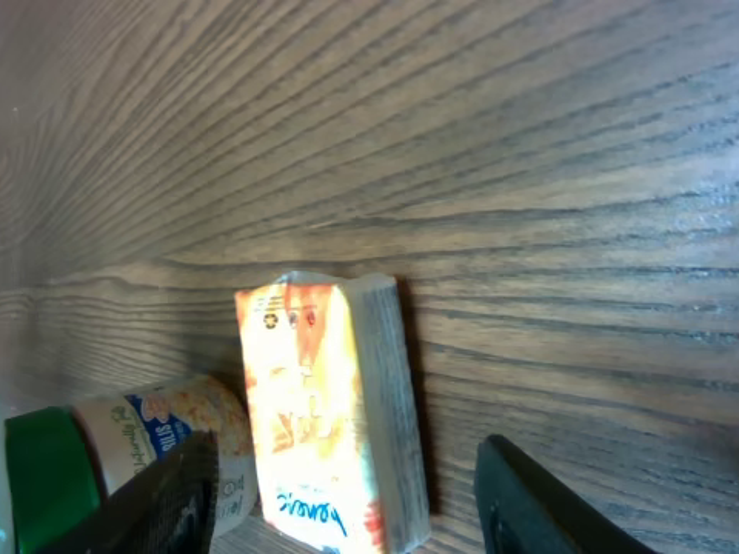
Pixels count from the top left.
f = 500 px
- Which lies at a shorter distance from the camera: the point at (71, 70) or the point at (202, 353)?
- the point at (202, 353)
- how far between the point at (66, 30) and the point at (245, 56)
Report lengths in centimeters.
- 20.7 cm
- Depth reading at the point at (514, 330)? Report lengths in centimeters.
- 12.3 cm
- Do you think the point at (66, 30) or the point at (245, 56) is closer to the camera?
- the point at (245, 56)
- Tell me how far into the scene the point at (484, 394) sits, measured from the camera. Report lengths in centimeters.
- 13.0 cm
- What's the as-the-crow-flies distance from the point at (202, 353) to the point at (511, 48)? Report lengths in centimeters.
- 17.7 cm
- depth of the point at (511, 48)
Report lengths in centimeters.
- 11.8 cm
- Please compute the straight-line distance between the point at (484, 394) and the point at (71, 70). Report lengths in centimeters.
- 32.8 cm
